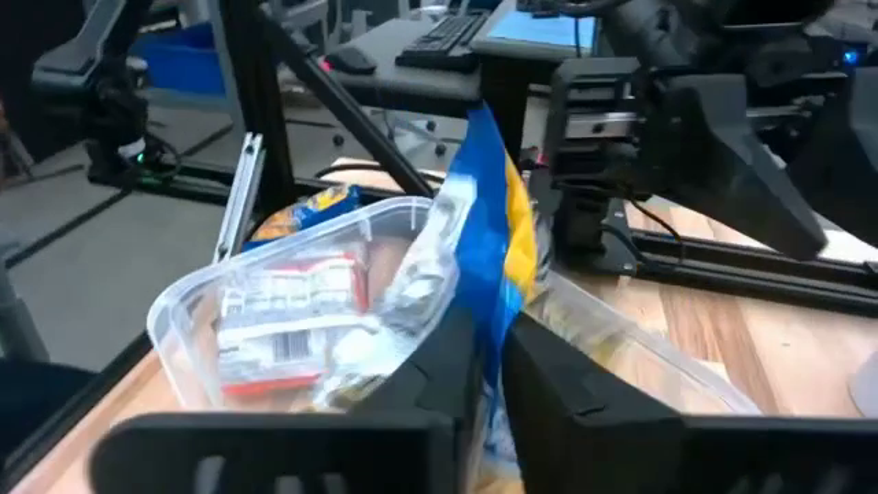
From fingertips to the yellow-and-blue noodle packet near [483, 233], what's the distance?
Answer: My estimate: 2.3 cm.
